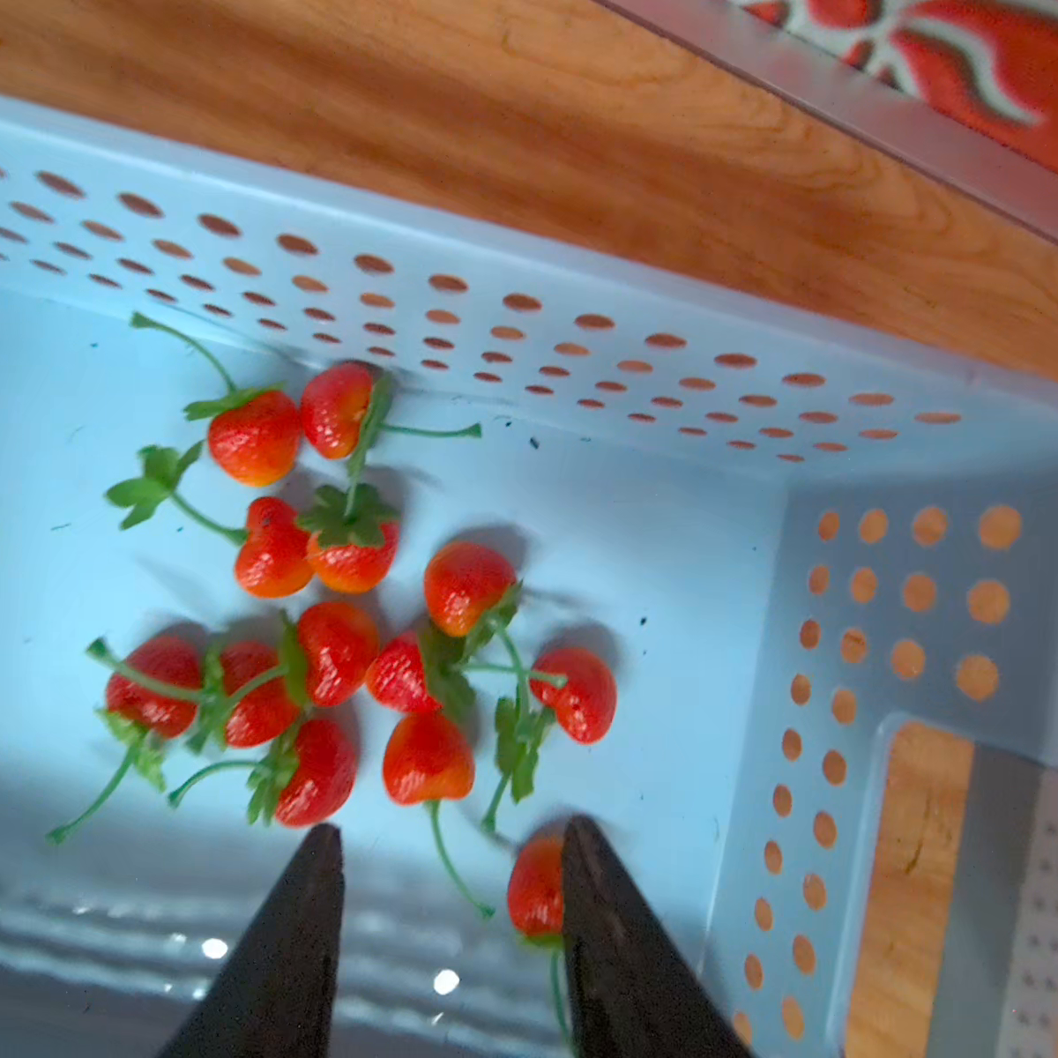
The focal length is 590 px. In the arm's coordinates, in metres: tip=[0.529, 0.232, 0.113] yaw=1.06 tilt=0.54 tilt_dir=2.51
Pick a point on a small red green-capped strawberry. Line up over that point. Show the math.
Small red green-capped strawberry: at (429, 755)
Going straight down, the gripper lands at: (444, 742)
Offset right in the picture ≈ -0.004 m
Offset up in the picture ≈ -0.002 m
Picture right, in the arm's axes = (cos(yaw), sin(yaw)) = (cos(1.06), sin(1.06)) = (0.489, 0.872)
Picture up, in the arm's axes = (-sin(yaw), cos(yaw)) = (-0.872, 0.489)
Move = offset right * picture right + offset up * picture up = -0.004 * (0.489, 0.872) + (-0.002) * (-0.872, 0.489) = (0.000, -0.004) m
Target = tip + move = (0.529, 0.232) + (0.000, -0.004) = (0.529, 0.228) m
Distance to move = sqrt(0.000^2 + (-0.004)^2) = 0.004 m
Lined up before the move (within 0.02 m)? 0.004 < 0.02, so yes
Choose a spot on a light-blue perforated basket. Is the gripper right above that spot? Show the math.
Light-blue perforated basket: at (817, 516)
Going straight down, the gripper lands at: (444, 742)
Offset right in the picture ≈ 0.109 m
Offset up in the picture ≈ 0.059 m
Picture right, in the arm's axes = (cos(yaw), sin(yaw)) = (cos(1.06), sin(1.06)) = (0.489, 0.872)
Picture up, in the arm's axes = (-sin(yaw), cos(yaw)) = (-0.872, 0.489)
Move = offset right * picture right + offset up * picture up = 0.109 * (0.489, 0.872) + 0.059 * (-0.872, 0.489) = (0.002, 0.124) m
Target = tip + move = (0.529, 0.232) + (0.002, 0.124) = (0.531, 0.356) m
Distance to move = sqrt(0.002^2 + 0.124^2) = 0.124 m
Lined up (within 0.02 m)? 0.124 >= 0.02, so no
